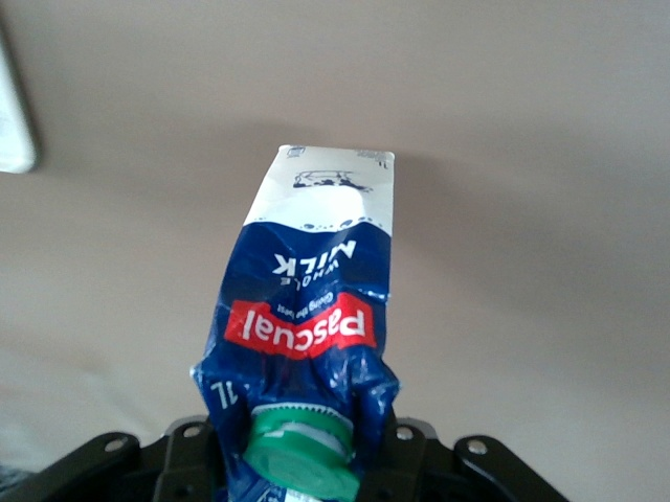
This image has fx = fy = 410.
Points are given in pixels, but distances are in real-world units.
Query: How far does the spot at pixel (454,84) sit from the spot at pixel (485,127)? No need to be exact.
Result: 45 millimetres
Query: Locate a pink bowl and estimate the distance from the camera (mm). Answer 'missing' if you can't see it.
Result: missing
